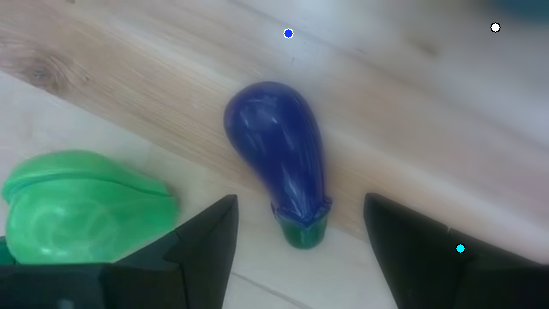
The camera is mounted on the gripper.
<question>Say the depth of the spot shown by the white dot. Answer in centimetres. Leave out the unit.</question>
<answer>12.4</answer>
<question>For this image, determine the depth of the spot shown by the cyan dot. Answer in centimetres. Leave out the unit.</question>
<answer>6.2</answer>
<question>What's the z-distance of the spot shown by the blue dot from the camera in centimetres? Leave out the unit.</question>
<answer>12.8</answer>
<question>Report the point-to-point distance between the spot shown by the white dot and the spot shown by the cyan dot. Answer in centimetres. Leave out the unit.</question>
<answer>11.5</answer>
